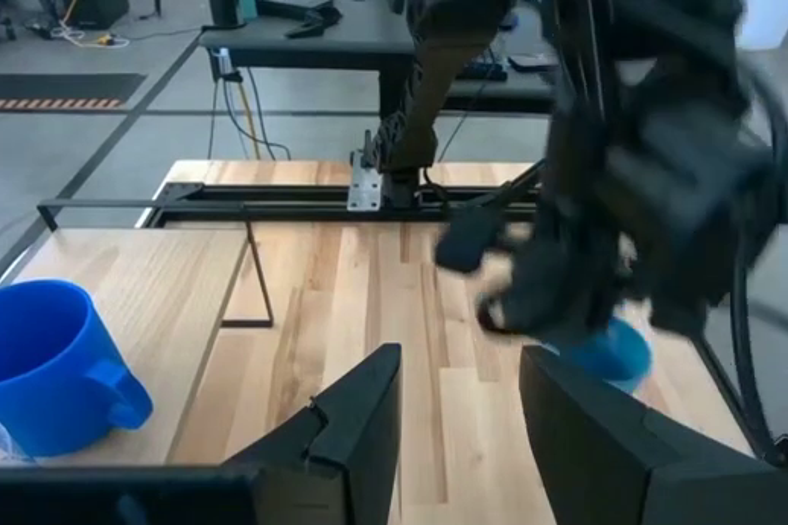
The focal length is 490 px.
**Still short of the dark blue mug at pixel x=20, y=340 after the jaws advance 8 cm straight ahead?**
Yep.

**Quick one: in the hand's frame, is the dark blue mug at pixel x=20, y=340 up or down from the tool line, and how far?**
It's 9.0 cm down.

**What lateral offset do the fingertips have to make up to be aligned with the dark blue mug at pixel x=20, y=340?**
I'd say 26.8 cm to the left.

